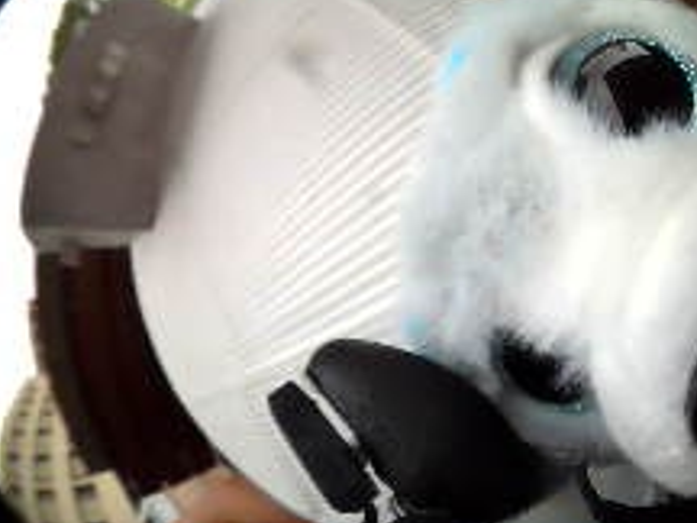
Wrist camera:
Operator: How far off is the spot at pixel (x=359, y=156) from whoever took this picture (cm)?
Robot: 9.4 cm.
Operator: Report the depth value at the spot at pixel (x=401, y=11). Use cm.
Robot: 7.2 cm.
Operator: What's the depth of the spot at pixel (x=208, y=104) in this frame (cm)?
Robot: 15.2 cm.
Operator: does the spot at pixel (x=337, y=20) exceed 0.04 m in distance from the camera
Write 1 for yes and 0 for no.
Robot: 1
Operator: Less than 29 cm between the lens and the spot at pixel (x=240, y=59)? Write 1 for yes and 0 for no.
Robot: 1
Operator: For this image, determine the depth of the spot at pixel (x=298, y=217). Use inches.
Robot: 4.5 in.
